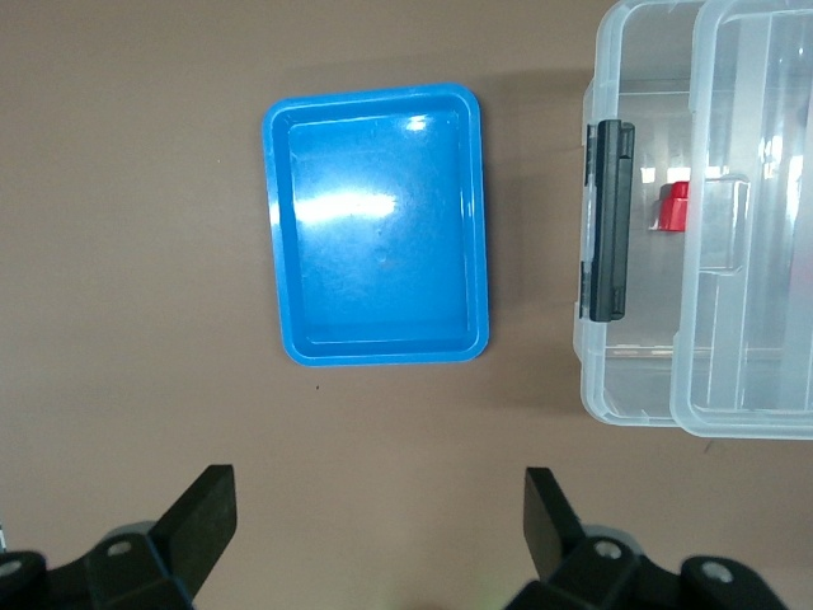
Q: What is the distance between the latch located at column 610, row 219 and the blue tray located at column 288, row 229, measured point to point?
(A) 2.044 m
(B) 1.173 m
(C) 0.386 m
(D) 0.673 m
A: (C) 0.386 m
Q: Can I get the width of the blue tray?
(A) 0.125 m
(B) 0.059 m
(C) 0.266 m
(D) 0.567 m
A: (C) 0.266 m
Q: Who is nearer to the camera, the latch or the blue tray?
(A) the latch
(B) the blue tray
A: (A) the latch
